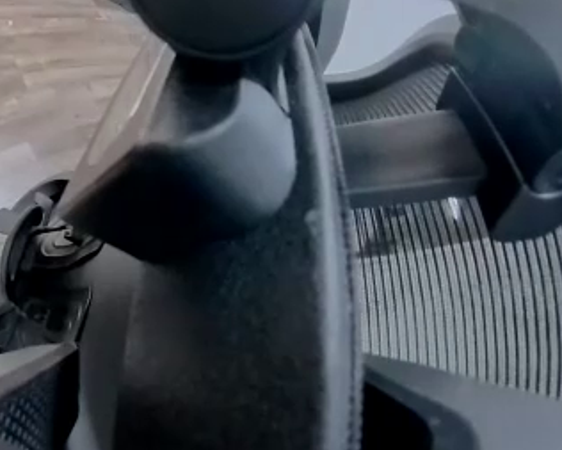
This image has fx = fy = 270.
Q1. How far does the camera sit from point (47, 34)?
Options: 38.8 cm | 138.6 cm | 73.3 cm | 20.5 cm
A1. 73.3 cm

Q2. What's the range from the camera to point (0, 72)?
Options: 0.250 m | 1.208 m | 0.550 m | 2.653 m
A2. 0.550 m

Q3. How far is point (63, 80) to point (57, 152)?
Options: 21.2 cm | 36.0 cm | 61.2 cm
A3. 36.0 cm

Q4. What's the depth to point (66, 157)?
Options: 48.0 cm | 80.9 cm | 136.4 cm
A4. 80.9 cm

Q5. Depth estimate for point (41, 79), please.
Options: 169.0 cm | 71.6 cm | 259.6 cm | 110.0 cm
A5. 71.6 cm

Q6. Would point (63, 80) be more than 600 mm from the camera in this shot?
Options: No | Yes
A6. Yes

